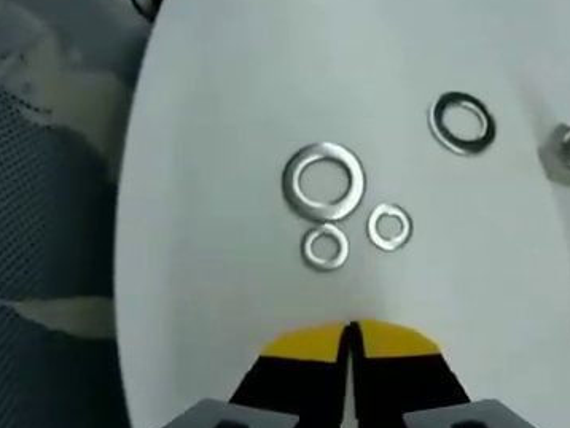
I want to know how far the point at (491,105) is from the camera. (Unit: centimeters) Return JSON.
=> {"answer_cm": 14.6}
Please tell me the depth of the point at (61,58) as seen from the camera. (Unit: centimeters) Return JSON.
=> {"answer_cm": 15.3}
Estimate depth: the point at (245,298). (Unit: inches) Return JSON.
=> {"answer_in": 5.4}
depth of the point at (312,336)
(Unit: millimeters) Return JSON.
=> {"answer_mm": 102}
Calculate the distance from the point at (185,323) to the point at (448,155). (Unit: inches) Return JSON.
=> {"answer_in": 5.5}
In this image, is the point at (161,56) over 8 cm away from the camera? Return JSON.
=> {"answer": true}
